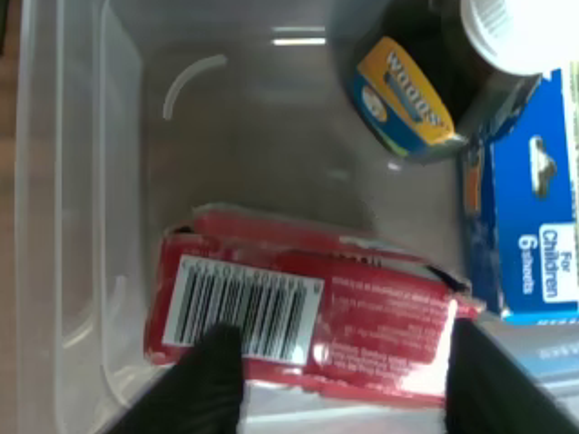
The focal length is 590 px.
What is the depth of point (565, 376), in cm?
22.5
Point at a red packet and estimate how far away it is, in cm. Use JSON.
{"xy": [343, 309], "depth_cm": 12.7}
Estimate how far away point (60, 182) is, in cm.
11.8
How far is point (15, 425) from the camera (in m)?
0.191
